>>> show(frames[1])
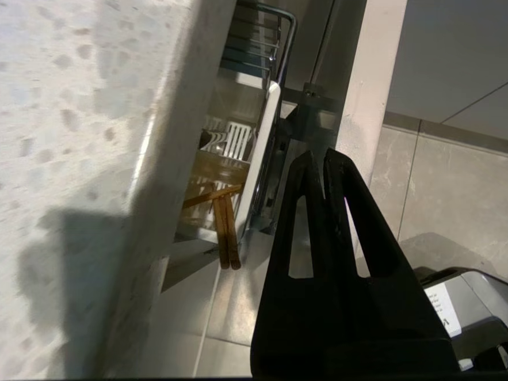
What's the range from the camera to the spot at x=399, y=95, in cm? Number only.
72.2
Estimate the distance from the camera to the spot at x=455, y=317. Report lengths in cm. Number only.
65.7
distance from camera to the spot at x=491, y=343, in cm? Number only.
64.9
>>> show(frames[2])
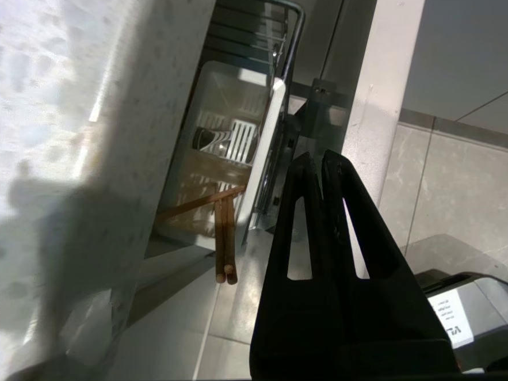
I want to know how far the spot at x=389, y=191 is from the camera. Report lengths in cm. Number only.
88.3
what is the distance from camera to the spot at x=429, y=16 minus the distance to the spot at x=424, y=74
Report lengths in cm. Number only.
-15.6
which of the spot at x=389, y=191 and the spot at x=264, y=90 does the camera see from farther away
spot at x=389, y=191
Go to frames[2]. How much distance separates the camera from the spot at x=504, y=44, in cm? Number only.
49.0
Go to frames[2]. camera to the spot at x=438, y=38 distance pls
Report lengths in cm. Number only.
50.7
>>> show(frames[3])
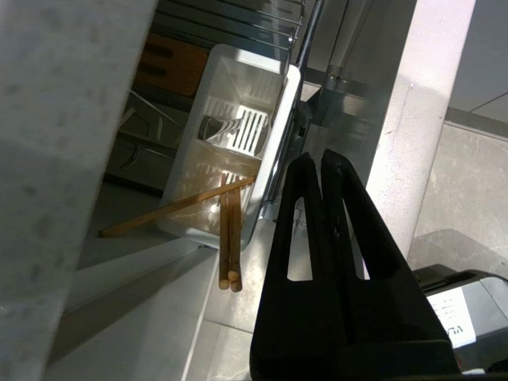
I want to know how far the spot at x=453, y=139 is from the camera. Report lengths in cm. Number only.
84.6
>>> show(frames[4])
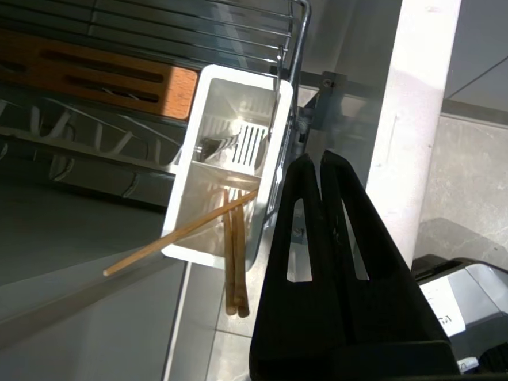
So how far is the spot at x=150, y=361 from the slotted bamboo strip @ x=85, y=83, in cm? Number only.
28.7
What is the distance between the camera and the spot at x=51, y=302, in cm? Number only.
24.5
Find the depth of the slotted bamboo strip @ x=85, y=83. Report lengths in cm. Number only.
34.9
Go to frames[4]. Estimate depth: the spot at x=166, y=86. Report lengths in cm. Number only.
33.5
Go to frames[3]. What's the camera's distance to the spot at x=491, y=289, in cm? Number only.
60.4
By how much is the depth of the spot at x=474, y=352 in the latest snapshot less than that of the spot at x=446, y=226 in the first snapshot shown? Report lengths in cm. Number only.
30.7
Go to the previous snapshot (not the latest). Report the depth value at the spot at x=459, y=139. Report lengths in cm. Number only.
84.7
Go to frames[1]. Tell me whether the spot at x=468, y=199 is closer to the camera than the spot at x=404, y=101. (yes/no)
no
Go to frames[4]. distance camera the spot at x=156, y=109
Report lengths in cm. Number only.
34.2
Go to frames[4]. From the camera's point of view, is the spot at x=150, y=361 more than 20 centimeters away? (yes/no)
yes
